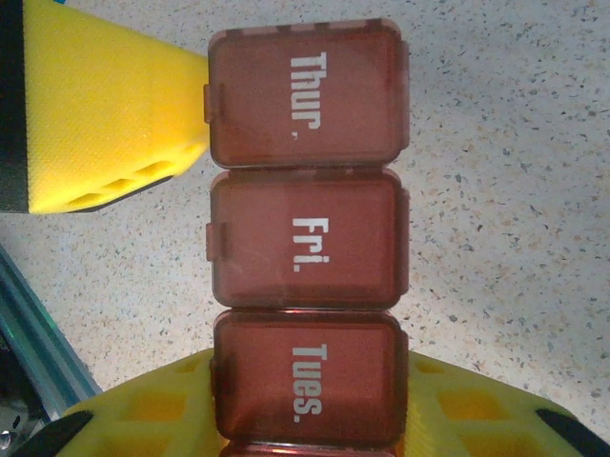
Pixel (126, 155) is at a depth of 92mm.
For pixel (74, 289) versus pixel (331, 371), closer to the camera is pixel (331, 371).
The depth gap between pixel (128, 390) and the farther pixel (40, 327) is 261mm.
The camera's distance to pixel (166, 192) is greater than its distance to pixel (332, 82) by 228mm.
